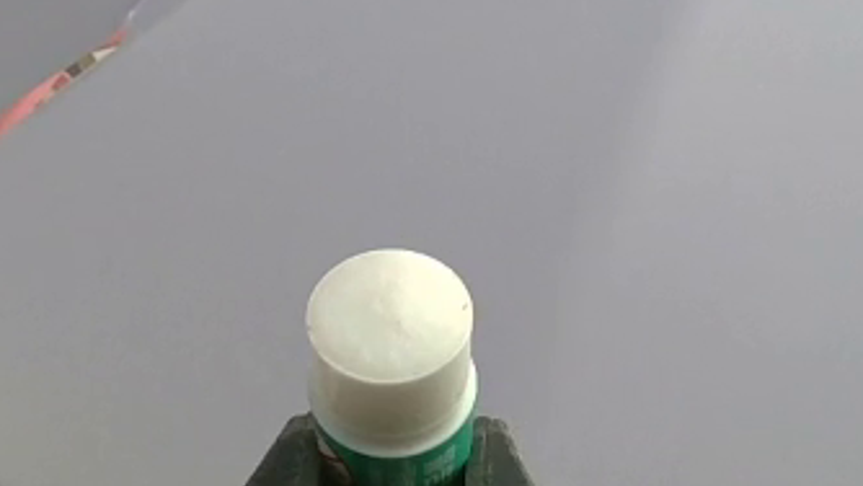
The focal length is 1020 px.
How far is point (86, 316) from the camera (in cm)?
88.4
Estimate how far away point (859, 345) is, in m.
0.812
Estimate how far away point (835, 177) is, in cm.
82.6
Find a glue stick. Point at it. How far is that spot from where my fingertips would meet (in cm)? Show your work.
Where the fingertips would meet: at (404, 441), depth ≈ 14.9 cm
Glue stick: at (394, 376), depth ≈ 11.4 cm
Forward = object depth - fingertip depth = 11.4 - 14.9 = -3.5 cm
Right of the fingertips ≈ 0.0 cm
Down from the fingertips ≈ -1.2 cm
Straight-line distance = √(forward² + right² + down²) = √((-3.5)² + 0.0² + (-1.2)²) = 3.7 cm
